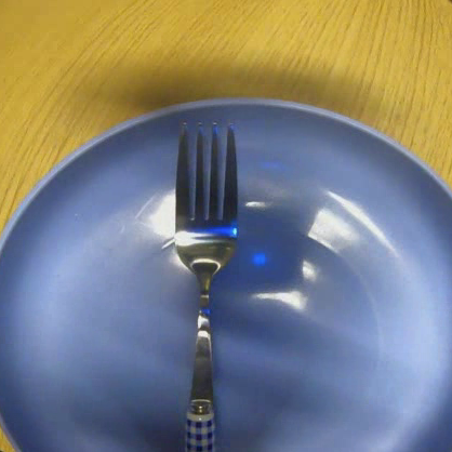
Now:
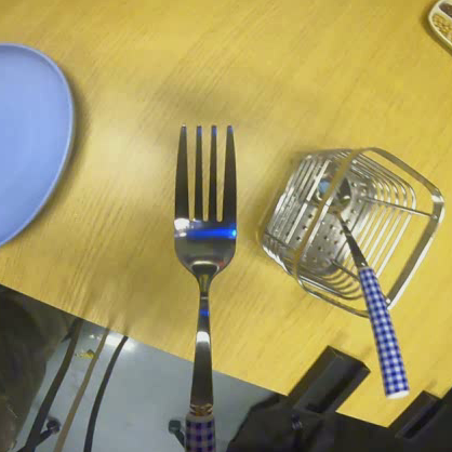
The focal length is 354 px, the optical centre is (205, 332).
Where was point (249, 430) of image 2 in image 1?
out of view
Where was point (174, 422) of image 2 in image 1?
out of view
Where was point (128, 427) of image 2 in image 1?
out of view
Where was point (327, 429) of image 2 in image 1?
out of view
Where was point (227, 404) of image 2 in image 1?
out of view
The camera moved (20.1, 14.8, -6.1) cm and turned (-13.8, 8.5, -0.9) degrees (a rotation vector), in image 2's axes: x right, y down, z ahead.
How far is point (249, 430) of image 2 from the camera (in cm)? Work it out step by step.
In image 1: out of view, so can't triangulate
Estimated depth ≈ 135.8 cm
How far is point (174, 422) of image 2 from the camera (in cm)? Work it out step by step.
In image 1: out of view, so can't triangulate
Estimated depth ≈ 134.9 cm
